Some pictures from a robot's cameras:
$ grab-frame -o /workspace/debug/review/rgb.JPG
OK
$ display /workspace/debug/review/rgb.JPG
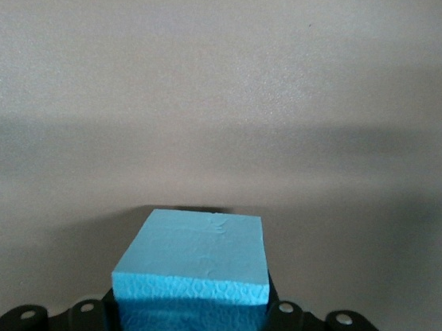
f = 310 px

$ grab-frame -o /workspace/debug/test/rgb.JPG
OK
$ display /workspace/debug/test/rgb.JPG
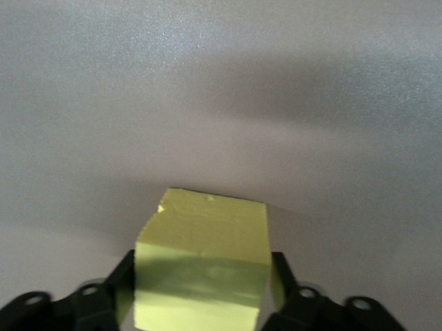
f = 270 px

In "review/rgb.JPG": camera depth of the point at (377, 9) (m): 0.188
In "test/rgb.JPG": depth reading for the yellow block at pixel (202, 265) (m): 0.123
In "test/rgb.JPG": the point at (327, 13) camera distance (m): 0.133
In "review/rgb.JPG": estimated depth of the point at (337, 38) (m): 0.186
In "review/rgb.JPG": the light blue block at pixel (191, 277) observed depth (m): 0.111
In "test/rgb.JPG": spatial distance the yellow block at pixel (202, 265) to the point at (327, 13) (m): 0.137
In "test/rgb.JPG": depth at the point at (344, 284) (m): 0.190
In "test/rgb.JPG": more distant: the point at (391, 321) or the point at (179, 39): point at (179, 39)
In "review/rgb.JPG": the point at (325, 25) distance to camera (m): 0.184
